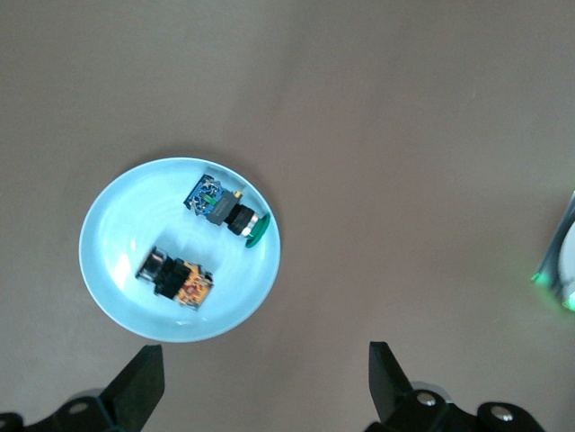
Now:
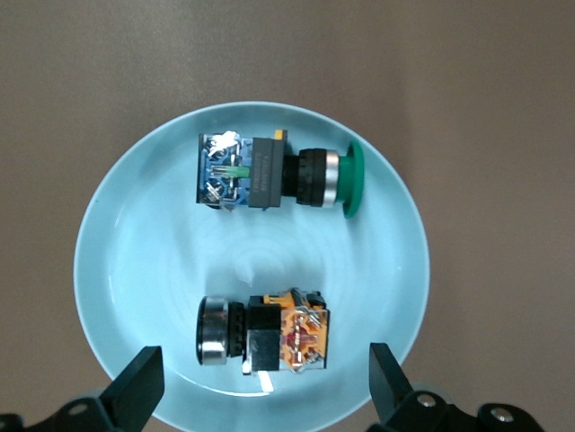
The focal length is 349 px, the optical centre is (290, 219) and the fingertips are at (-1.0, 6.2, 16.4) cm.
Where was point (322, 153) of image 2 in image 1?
[252, 213]
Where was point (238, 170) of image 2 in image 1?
[210, 200]
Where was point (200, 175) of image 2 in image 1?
[192, 192]
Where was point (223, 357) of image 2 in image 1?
[149, 281]
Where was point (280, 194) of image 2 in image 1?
[223, 220]
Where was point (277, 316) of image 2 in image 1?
[186, 274]
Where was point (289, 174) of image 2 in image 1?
[232, 213]
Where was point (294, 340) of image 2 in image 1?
[188, 289]
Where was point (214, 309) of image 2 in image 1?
[158, 255]
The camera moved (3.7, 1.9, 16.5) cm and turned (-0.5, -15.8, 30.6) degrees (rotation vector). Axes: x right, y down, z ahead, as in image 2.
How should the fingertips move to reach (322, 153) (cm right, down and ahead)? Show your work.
Same point in image 1: (252, 213)
Lens distortion: small
Without the rotation = (252, 213) rotated by (0.5, 15.8, -30.6) degrees = (346, 205)
Shift in y = 205 - 153 = 52 px
Pixels from centre = 205 - 219 = -14 px
Depth = (focal length · move down - pixels from centre · move ahead) / shift = (349 · 1.9 - (-14) · 16.5) / 52 = (663.1 - (-231)) / 52 = 894.1 / 52 = 17.2 cm
Right of the camera = (x - centre x) · depth / focal length = (322 - 290) · 17.2 / 349 = 1.6 cm
Down from the camera = (y - centre y) · depth / focal length = (153 - 219) · 17.2 / 349 = -3.3 cm
Offset = (right, down, depth) - fingertips = (1.6, -3.3, 17.2) - (-1.0, 6.2, 16.4) = (2.6, -9.5, 0.8) cm
Would the fingertips close on that exact spot? no
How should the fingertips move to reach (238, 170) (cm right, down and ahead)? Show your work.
Same point in image 1: (210, 200)
Lens distortion: small
Without the rotation = (210, 200) rotated by (0.5, 15.8, -30.6) degrees = (304, 215)
Shift in x = 304 - 238 = 66 px
Pixels from centre = 304 - 290 = 14 px
Depth = (focal length · move right - pixels from centre · move ahead) / shift = (349 · 3.7 - 14 · 16.5) / 66 = (1291.3 - 231) / 66 = 1060.3 / 66 = 16.1 cm
Right of the camera = (x - centre x) · depth / focal length = (238 - 290) · 16.1 / 349 = -2.4 cm
Down from the camera = (y - centre y) · depth / focal length = (170 - 219) · 16.1 / 349 = -2.3 cm
Offset = (right, down, depth) - fingertips = (-2.4, -2.3, 16.1) - (-1.0, 6.2, 16.4) = (-1.4, -8.5, -0.3) cm
Would the fingertips close on that exact spot? no
